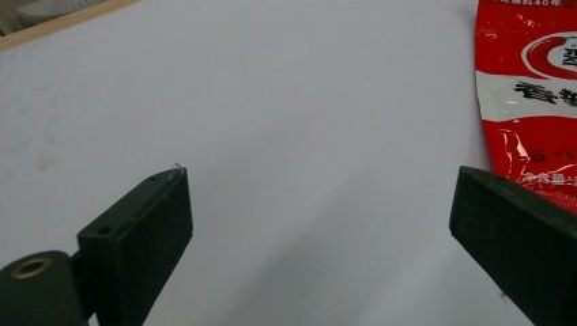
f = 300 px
Q1. The red packet at x=531, y=102 — depth?
A1. ~19.2 cm

Q2. Is pixel x=108, y=239 at less than 10 cm from the camera? Yes or no?
A2. Yes

Q3. How far does pixel x=481, y=211 lie from the point of view of this shot?
A3. ~8.3 cm

Q4. How much deeper does pixel x=530, y=22 sit in the image than pixel x=559, y=234?
A4. ~18.8 cm

